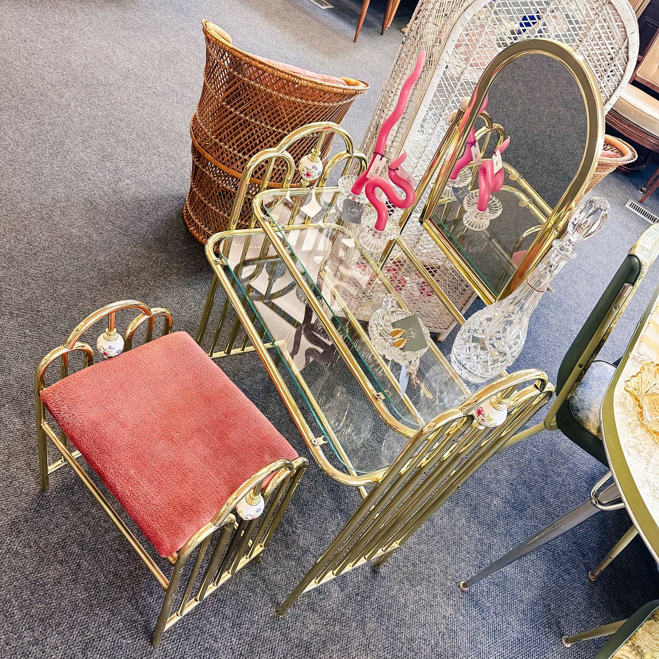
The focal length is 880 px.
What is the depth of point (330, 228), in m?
1.521
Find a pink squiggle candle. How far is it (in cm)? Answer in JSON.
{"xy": [390, 122], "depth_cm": 141.1}
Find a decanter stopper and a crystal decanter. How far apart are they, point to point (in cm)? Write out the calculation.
Decanter stopper: at (583, 224), depth ≈ 119.1 cm
Crystal decanter: at (516, 309), depth ≈ 125.7 cm
Gap across the image ≈ 13.6 cm
Depth gap = 125.7 - 119.1 = 6.6 cm
Distance = sqrt(gap across the image^2 + depth gap^2) = sqrt(13.6^2 + 6.6^2) = 15.1 cm
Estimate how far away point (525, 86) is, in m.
1.326
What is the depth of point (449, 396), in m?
1.293
